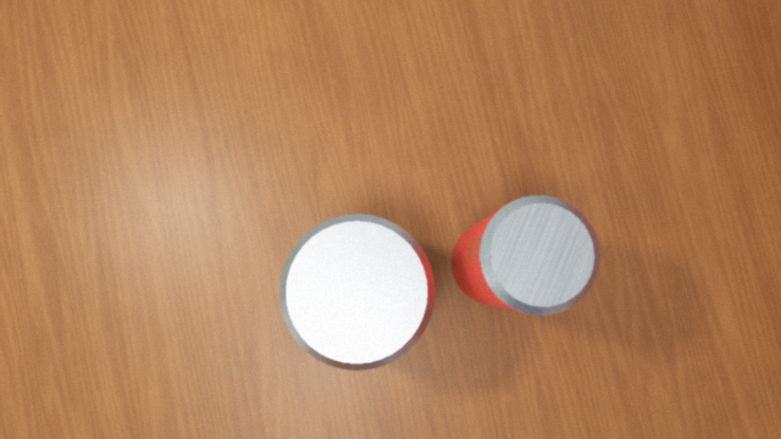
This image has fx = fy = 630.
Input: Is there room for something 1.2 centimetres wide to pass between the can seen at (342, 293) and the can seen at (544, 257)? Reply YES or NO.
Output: YES
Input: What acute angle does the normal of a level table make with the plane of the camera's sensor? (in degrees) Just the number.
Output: 84
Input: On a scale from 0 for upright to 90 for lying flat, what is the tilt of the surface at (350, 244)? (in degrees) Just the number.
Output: 90
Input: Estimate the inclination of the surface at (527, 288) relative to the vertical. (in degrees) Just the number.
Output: 90
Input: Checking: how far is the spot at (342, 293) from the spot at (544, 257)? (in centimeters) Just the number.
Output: 9.4
